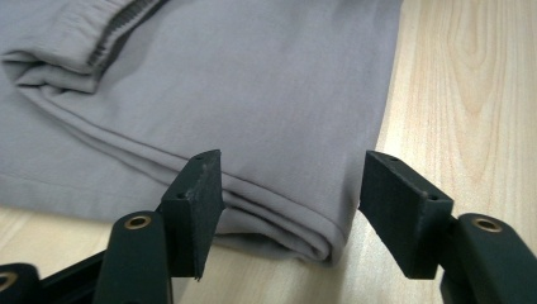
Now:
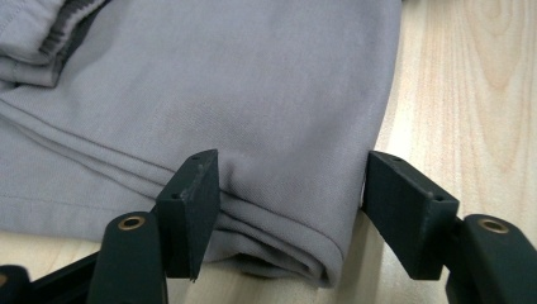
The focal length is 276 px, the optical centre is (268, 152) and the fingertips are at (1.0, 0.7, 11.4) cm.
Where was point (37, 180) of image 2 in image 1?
[84, 172]
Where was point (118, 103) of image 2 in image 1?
[150, 109]
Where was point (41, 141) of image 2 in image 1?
[84, 138]
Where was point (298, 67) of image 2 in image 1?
[305, 88]
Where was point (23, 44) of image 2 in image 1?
[75, 57]
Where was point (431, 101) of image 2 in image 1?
[417, 122]
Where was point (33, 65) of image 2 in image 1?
[79, 74]
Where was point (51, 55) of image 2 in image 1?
[94, 66]
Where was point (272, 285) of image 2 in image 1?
[281, 266]
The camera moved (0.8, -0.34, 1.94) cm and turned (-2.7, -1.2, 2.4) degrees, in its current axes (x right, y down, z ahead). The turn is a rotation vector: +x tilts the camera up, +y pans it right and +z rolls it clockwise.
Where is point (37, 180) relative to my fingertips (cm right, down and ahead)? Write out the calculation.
In image 1: (84, 172)
Lens distortion: small
With the camera's turn undone = (84, 172) rotated by (2.7, 1.2, -2.4) degrees = (93, 166)
Disparity in x = 93 - 37 = 56 px
Pixels from centre = 93 - 268 = -175 px
Depth = (focal length * move right - pixels from centre * move ahead) / disparity = (276 * 0.8 - (-175) * 1.94) / 56 = (220.8 - (-339.5)) / 56 = 560.3 / 56 = 10.0 cm
Right of the camera = (x - centre x) * depth / focal length = (37 - 268) * 10.0 / 276 = -8.4 cm
Down from the camera = (y - centre y) * depth / focal length = (180 - 152) * 10.0 / 276 = 1.0 cm
Offset = (right, down, depth) - fingertips = (-8.4, 1.0, 10.0) - (1.0, 0.7, 11.4) = (-9.4, 0.3, -1.4) cm
Would the fingertips close on that exact spot? no
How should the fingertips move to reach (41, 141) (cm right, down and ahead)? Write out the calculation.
In image 1: (84, 138)
Lens distortion: small
With the camera's turn undone = (84, 138) rotated by (2.7, 1.2, -2.4) degrees = (91, 133)
Disparity in x = 91 - 41 = 50 px
Pixels from centre = 91 - 268 = -177 px
Depth = (focal length * move right - pixels from centre * move ahead) / disparity = (276 * 0.8 - (-177) * 1.94) / 50 = (220.8 - (-343.38)) / 50 = 564.18 / 50 = 11.3 cm
Right of the camera = (x - centre x) * depth / focal length = (41 - 268) * 11.3 / 276 = -9.3 cm
Down from the camera = (y - centre y) * depth / focal length = (141 - 152) * 11.3 / 276 = -0.5 cm
Offset = (right, down, depth) - fingertips = (-9.3, -0.5, 11.3) - (1.0, 0.7, 11.4) = (-10.3, -1.2, -0.1) cm
Would the fingertips close on that exact spot? no
